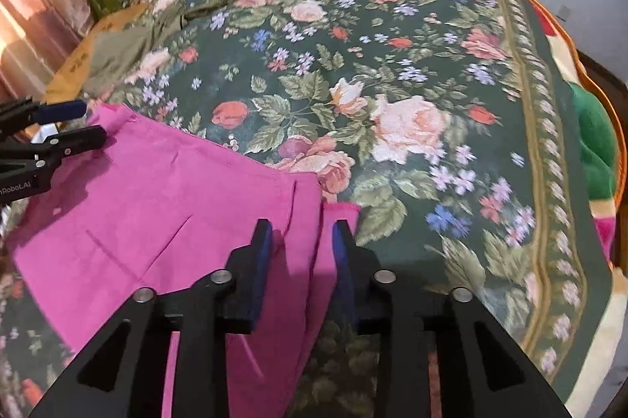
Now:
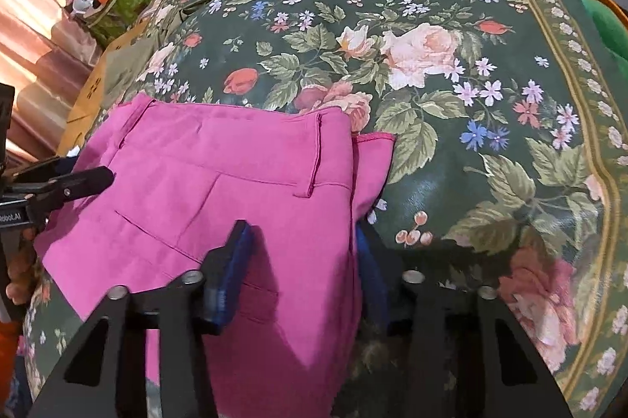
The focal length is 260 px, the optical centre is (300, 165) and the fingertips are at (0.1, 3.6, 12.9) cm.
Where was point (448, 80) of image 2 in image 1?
[428, 162]
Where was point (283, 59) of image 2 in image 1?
[275, 101]
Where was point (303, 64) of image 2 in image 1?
[293, 112]
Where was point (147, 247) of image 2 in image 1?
[117, 277]
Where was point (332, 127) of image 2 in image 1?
[305, 196]
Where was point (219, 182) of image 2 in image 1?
[190, 222]
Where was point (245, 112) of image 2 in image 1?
[226, 155]
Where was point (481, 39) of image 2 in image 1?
[468, 125]
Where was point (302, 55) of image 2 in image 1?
[294, 102]
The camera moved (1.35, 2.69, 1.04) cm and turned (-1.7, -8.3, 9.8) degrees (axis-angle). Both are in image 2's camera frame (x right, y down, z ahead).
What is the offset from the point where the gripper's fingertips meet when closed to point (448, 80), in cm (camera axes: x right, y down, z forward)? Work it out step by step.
Same point in image 1: (428, 162)
Lens distortion: too large to triangulate
Depth ≈ 12.5 cm
Right of the camera ≈ 8.5 cm
Down from the camera ≈ -4.9 cm
From the fingertips = (right, down, depth) − fingertips = (8.5, -4.9, 12.5) − (0.1, 3.6, 12.9) = (8.4, -8.5, -0.4) cm
If I closed now, would that point be between the fingertips? no
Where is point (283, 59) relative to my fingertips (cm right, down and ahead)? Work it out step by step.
Same point in image 1: (275, 101)
Lens distortion: too large to triangulate
Depth ≈ 18.6 cm
Right of the camera ≈ -1.3 cm
Down from the camera ≈ -8.1 cm
From the fingertips = (right, down, depth) − fingertips = (-1.3, -8.1, 18.6) − (0.1, 3.6, 12.9) = (-1.4, -11.7, 5.7) cm
If I closed now, would that point be between the fingertips? no
